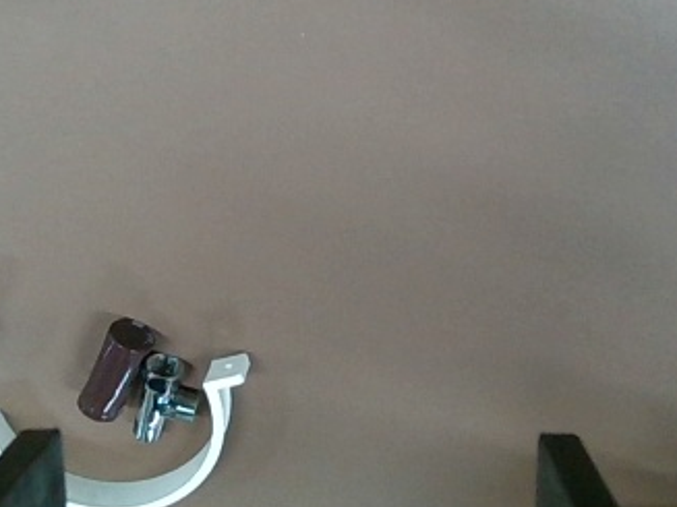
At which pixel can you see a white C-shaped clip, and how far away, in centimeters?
(148,487), 56.6 centimeters

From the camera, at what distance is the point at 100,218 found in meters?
0.483

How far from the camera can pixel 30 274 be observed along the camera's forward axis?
0.500m

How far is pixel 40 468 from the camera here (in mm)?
145

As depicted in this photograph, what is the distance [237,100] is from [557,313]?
0.786ft

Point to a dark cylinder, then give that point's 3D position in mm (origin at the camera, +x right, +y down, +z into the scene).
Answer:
(112, 367), at (-138, 69, 501)

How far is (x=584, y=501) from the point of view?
126 mm

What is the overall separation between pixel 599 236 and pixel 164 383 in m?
0.284

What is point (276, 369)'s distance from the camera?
530 millimetres

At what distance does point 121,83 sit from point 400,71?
157 millimetres

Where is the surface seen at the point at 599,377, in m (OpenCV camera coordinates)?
(0.171, 0.080, 0.531)

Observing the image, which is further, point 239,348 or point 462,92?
point 239,348

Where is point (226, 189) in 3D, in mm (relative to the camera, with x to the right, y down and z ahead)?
(-66, -38, 474)

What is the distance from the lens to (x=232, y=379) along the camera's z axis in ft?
1.664

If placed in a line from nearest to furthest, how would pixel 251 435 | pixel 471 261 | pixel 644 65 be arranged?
pixel 644 65 → pixel 471 261 → pixel 251 435

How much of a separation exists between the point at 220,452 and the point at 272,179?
18.7 cm

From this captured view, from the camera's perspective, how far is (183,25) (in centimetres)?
43.0

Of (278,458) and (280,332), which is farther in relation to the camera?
(278,458)

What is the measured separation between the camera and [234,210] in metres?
0.479
